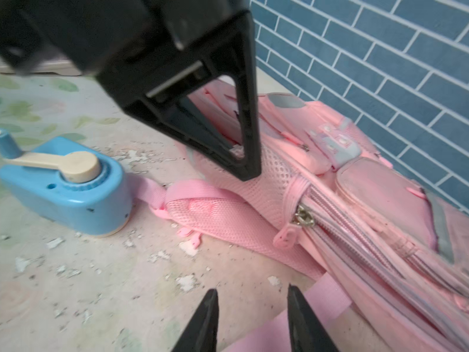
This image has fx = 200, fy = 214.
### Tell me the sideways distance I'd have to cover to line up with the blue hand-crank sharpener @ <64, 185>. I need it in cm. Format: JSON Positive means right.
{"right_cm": -15.3}

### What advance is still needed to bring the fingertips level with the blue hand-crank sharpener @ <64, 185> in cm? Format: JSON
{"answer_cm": 8.7}

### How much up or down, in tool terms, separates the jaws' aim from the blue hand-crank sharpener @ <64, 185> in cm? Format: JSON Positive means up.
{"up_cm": 1.2}

